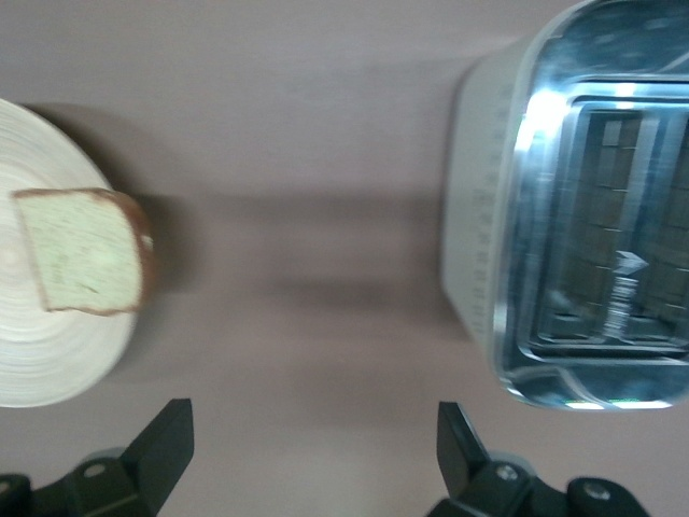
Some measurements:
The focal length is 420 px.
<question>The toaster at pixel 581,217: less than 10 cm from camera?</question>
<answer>no</answer>
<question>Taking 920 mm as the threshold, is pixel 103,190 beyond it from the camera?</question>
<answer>no</answer>
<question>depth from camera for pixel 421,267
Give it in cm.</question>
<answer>That's 44 cm.</answer>
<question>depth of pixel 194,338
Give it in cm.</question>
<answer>Maybe 47 cm.</answer>
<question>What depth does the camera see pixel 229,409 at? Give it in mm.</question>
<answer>Its depth is about 496 mm.</answer>
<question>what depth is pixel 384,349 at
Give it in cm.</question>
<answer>Depth: 47 cm.</answer>
